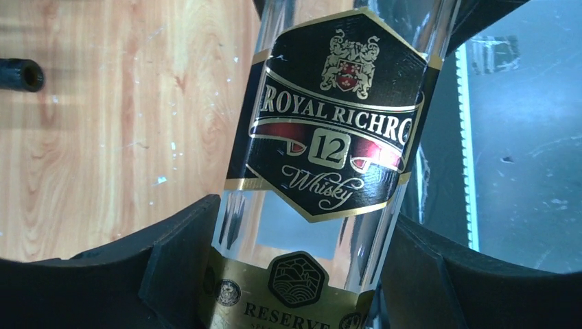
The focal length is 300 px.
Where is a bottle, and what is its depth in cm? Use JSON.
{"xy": [350, 54], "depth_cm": 9.3}
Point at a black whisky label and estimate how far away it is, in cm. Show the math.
Location: (336, 99)
Edges: (247, 92), (414, 135)
Size in the image = sqrt((414 - 247)^2 + (135 - 92)^2) = 172 px
Real size ≈ 5.8 cm
Depth = focal length * real size / size in the image = 300 * 5.8 / 172 = 10.1 cm
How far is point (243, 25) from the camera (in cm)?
35.4
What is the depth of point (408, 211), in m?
0.34
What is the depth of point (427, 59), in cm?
9.5
